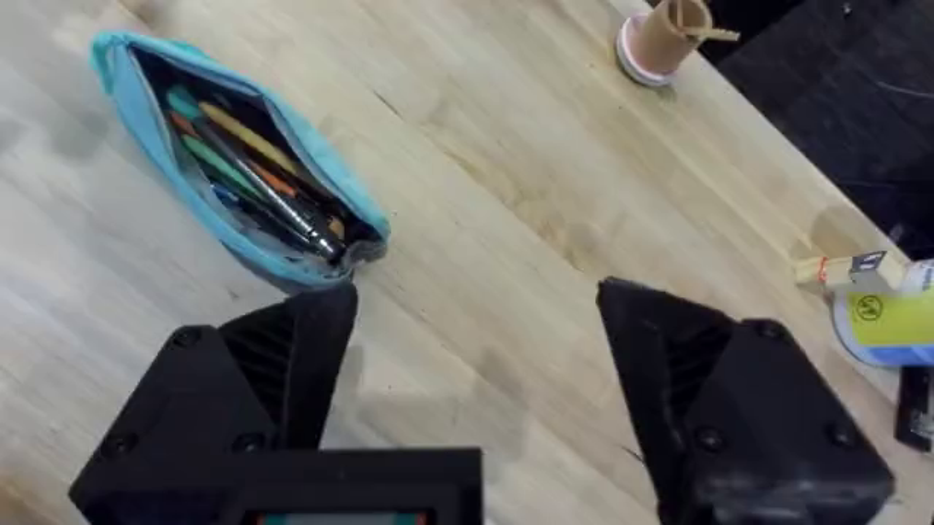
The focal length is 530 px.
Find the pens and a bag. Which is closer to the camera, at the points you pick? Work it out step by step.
Pens: pixel (260, 174), depth ≈ 39.8 cm
Bag: pixel (139, 73), depth ≈ 33.5 cm
Comparison: 33.5 < 39.8
Closer to the camera: bag
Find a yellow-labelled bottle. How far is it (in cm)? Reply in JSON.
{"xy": [883, 312], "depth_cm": 54.6}
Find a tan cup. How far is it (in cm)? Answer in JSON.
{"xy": [664, 34], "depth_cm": 52.1}
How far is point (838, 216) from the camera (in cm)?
63.8
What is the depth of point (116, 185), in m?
0.402
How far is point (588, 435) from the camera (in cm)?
48.4
